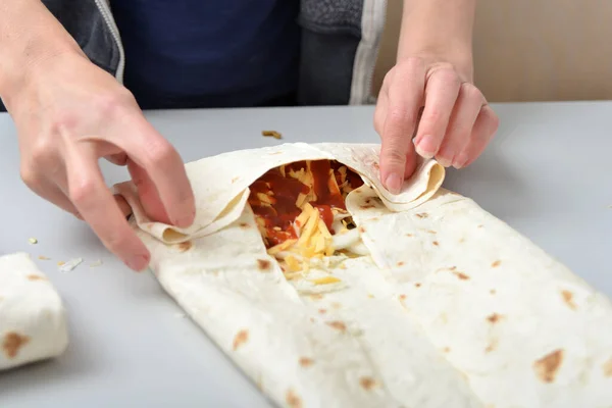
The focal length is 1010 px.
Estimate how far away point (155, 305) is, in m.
0.61
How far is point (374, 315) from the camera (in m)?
0.59
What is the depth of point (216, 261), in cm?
61.9
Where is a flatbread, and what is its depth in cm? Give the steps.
Location: (265, 158)
Opposite edges: (118, 192), (443, 167)
Apparent size = sqrt((443 - 118)^2 + (192 - 167)^2) = 326 px
Actual size ≈ 22.0 cm
Depth = focal length * actual size / apparent size = 1010 * 22.0 / 326 = 68.2 cm
